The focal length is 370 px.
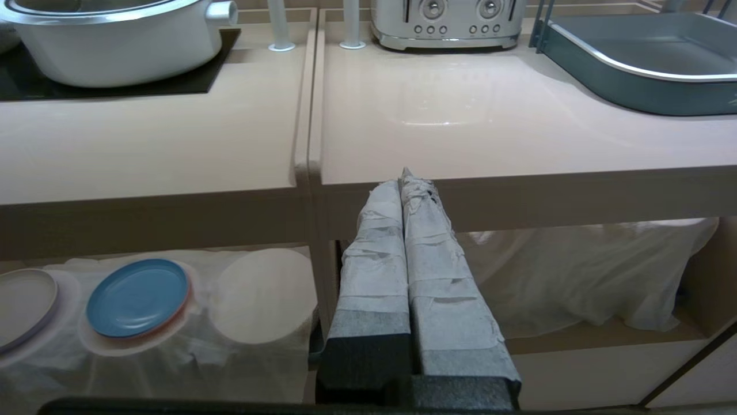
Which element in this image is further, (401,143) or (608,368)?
(608,368)

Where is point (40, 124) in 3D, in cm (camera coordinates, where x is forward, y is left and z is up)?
(53.6, 47.9, 12.4)

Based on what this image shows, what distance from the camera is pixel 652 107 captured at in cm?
54.8

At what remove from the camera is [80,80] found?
0.600 m

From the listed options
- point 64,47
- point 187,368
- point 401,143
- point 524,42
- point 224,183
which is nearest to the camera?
point 224,183

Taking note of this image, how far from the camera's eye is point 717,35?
723 millimetres

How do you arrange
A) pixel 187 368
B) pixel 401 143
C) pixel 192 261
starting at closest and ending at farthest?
pixel 401 143 → pixel 187 368 → pixel 192 261

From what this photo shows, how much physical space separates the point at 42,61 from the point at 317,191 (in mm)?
547

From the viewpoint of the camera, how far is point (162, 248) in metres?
0.467

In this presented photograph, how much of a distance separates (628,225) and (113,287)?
1.060 metres

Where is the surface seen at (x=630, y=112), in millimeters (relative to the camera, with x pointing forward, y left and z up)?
(561, -399, 150)

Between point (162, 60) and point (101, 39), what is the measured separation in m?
0.084

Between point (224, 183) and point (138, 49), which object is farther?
point (138, 49)

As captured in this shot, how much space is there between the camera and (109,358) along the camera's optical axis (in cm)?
70.1

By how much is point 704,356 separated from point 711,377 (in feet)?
0.487

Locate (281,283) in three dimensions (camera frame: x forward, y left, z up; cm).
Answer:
(82.2, 19.6, -16.2)

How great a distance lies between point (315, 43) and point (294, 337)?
58.3cm

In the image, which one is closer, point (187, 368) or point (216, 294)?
point (187, 368)

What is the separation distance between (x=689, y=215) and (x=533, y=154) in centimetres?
25.0

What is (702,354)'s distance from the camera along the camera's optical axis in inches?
33.89

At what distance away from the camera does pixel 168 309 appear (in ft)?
2.509

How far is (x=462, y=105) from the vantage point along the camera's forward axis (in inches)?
22.77

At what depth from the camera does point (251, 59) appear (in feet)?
2.378
